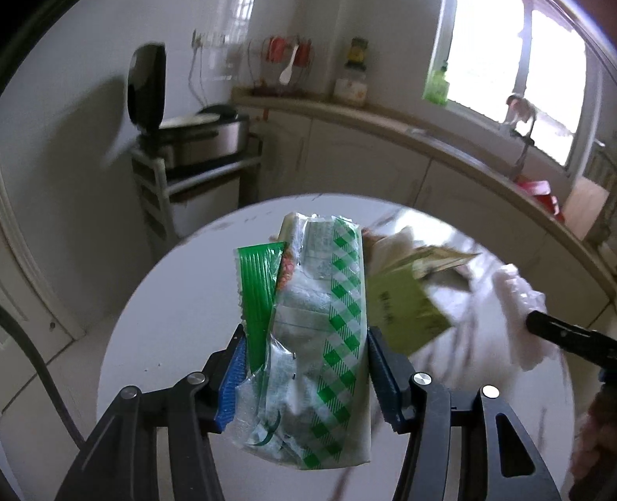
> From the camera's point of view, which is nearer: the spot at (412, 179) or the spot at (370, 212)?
spot at (370, 212)
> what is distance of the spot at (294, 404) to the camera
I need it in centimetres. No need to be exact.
9
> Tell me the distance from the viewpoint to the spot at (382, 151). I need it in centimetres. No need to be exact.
69
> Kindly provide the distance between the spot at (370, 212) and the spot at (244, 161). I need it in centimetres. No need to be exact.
63
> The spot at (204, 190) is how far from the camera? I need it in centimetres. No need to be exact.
82
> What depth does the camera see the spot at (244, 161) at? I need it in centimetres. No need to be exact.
88
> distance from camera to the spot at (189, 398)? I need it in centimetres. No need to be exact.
6
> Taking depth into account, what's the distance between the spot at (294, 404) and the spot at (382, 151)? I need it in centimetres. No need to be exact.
74
